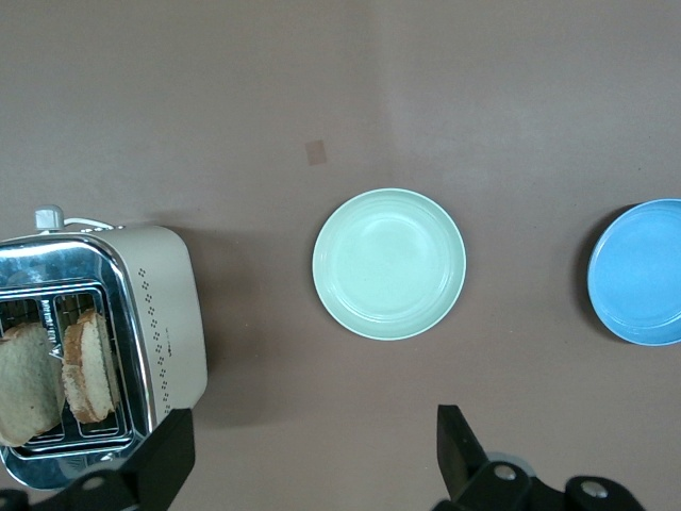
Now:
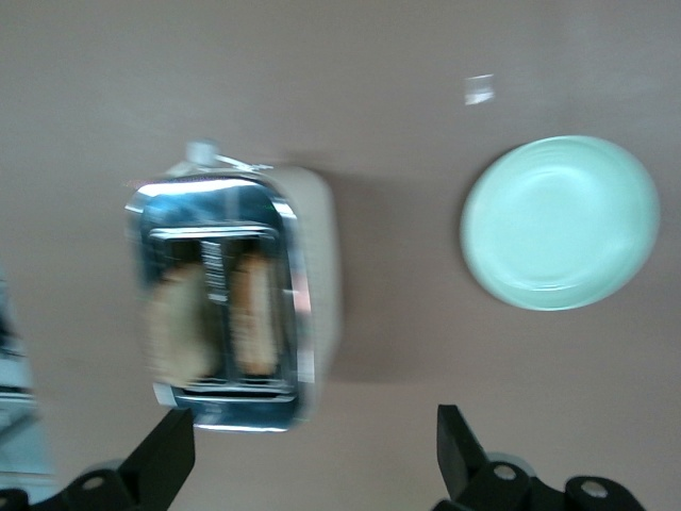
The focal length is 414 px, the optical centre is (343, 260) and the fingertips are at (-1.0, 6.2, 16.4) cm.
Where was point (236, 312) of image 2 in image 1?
[68, 363]
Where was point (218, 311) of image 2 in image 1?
[55, 365]
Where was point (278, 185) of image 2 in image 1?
[106, 244]
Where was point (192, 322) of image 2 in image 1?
[26, 379]
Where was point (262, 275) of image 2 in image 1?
[94, 327]
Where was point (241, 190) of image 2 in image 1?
[71, 250]
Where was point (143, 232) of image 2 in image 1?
out of view
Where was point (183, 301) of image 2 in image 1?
[15, 359]
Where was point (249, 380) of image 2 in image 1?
[88, 432]
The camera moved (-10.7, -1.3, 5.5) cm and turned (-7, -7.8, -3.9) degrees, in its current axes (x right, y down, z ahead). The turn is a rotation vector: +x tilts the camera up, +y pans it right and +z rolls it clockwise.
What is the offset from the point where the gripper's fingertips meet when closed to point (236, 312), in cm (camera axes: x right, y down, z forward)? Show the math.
In image 1: (68, 363)
Lens distortion: small
With the camera's turn undone = (68, 363) rotated by (7, 7.8, 3.9) degrees = (143, 290)
Disparity in x = 143 - 236 = -93 px
Pixels from centre = 143 - 343 = -200 px
Depth = (focal length · move right - pixels from centre · move ahead) / disparity = (414 · (-10.7) - (-200) · 5.5) / (-93) = (-4429.8 - (-1100)) / (-93) = -3329.8 / (-93) = 35.8 cm
Right of the camera = (x - centre x) · depth / focal length = (236 - 343) · 35.8 / 414 = -9.3 cm
Down from the camera = (y - centre y) · depth / focal length = (312 - 260) · 35.8 / 414 = 4.5 cm
From the fingertips = (right, down, depth) - fingertips = (-9.3, 4.5, 35.8) - (-1.0, 6.2, 16.4) = (-8.3, -1.7, 19.4) cm
If I closed now, would that point be between the fingertips? no
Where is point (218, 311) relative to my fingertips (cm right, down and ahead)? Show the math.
In image 1: (55, 365)
Lens distortion: small
With the camera's turn undone = (55, 365) rotated by (7, 7.8, 3.9) degrees = (132, 291)
Disparity in x = 132 - 218 = -86 px
Pixels from centre = 132 - 343 = -211 px
Depth = (focal length · move right - pixels from centre · move ahead) / disparity = (414 · (-10.7) - (-211) · 5.5) / (-86) = (-4429.8 - (-1160.5)) / (-86) = -3269.3 / (-86) = 38.0 cm
Right of the camera = (x - centre x) · depth / focal length = (218 - 343) · 38.0 / 414 = -11.5 cm
Down from the camera = (y - centre y) · depth / focal length = (311 - 260) · 38.0 / 414 = 4.7 cm
From the fingertips = (right, down, depth) - fingertips = (-11.5, 4.7, 38.0) - (-1.0, 6.2, 16.4) = (-10.5, -1.5, 21.6) cm
If I closed now, would that point be between the fingertips? no
